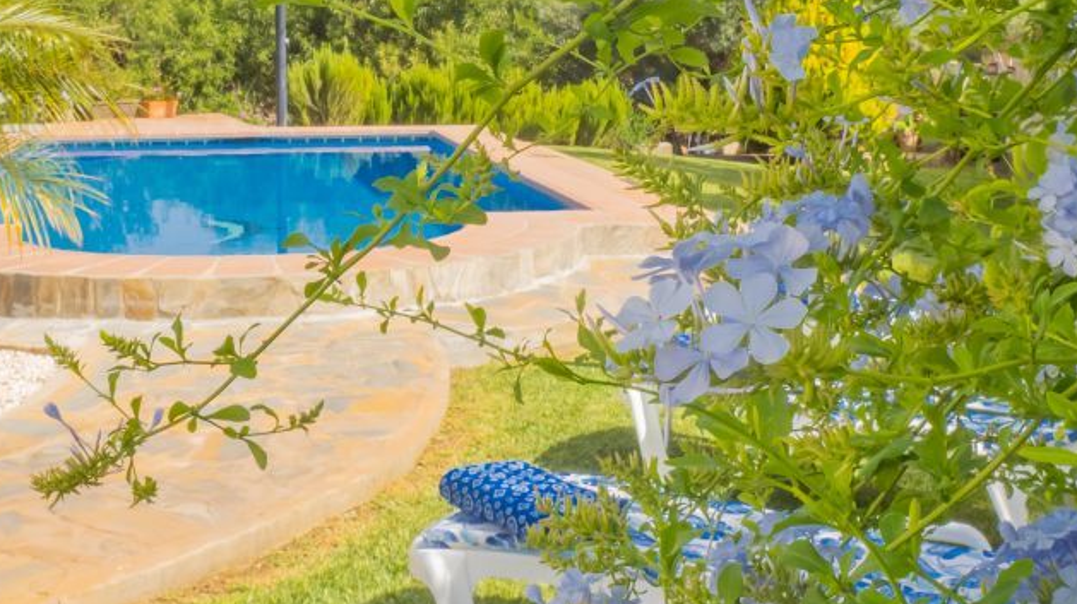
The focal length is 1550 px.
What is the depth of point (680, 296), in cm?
190.8
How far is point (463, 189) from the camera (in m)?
2.07
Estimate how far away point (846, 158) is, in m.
2.02
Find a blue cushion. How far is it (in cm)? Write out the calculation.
Position in the image: (512, 493)
Endpoints: (440, 491), (601, 495)
Span in pixels = √((601 - 440)² + (495 - 491)²) = 161 px
Actual span ≈ 39.6 cm
Depth = focal length · actual span / span in pixels = 1550 · 39.6 / 161 = 381.2 cm
